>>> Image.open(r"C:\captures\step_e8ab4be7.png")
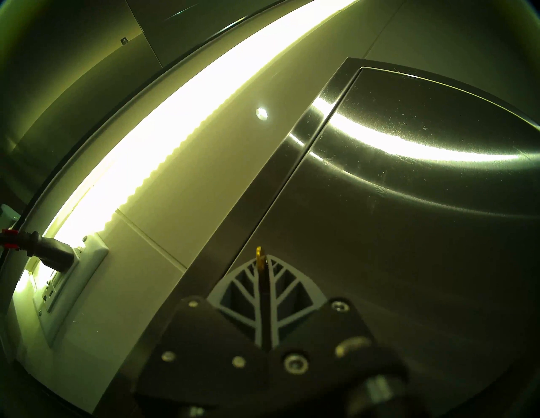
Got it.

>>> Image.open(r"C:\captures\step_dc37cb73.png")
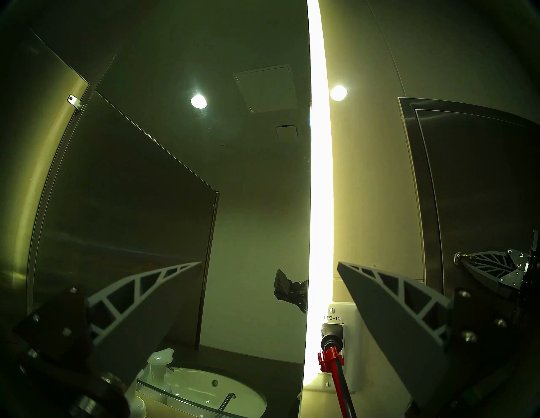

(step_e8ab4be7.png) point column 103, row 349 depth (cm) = 11.6
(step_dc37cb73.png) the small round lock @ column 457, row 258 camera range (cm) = 23.3
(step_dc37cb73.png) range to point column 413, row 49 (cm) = 37.0
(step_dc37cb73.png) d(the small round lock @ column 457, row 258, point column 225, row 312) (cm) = 115.7
